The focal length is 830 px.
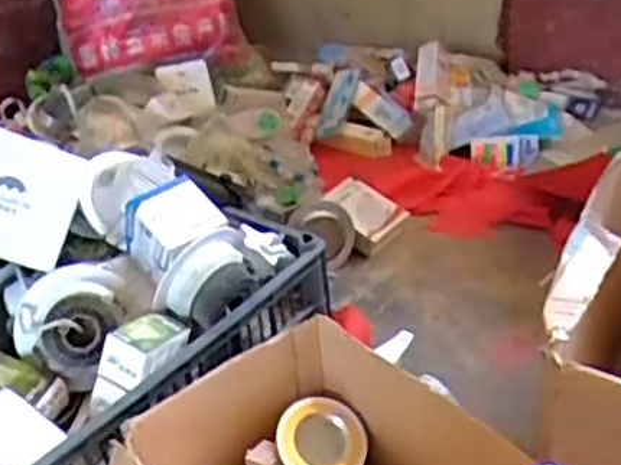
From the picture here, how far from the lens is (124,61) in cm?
221.1

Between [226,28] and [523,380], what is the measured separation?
152.5 centimetres

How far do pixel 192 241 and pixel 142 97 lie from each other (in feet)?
2.982

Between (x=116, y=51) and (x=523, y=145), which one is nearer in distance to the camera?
(x=523, y=145)

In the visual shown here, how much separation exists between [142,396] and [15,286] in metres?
0.233

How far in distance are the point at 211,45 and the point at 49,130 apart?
0.845 meters

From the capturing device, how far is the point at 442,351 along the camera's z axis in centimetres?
131.4

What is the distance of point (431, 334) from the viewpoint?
1336 millimetres

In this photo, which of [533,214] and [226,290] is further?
[533,214]

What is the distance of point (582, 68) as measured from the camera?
204.5 centimetres

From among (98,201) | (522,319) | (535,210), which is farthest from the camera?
(535,210)

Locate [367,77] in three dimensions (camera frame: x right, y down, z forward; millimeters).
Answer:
(149, -407, 2166)

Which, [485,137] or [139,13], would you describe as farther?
[139,13]

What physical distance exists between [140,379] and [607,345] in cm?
65.8

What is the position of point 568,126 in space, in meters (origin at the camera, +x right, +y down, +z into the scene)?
(0.572, -0.236, 1.844)

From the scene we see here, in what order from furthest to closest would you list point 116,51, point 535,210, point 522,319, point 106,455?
point 116,51 > point 535,210 > point 522,319 > point 106,455

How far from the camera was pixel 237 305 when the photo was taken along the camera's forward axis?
38.16 inches

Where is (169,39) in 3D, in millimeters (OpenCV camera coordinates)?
(-368, -504, 2152)

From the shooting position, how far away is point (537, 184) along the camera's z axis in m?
1.495

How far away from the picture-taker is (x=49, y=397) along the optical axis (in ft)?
2.916

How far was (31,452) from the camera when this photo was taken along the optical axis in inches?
32.08

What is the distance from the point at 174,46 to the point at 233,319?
1.363m

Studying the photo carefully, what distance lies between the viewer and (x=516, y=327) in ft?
4.272
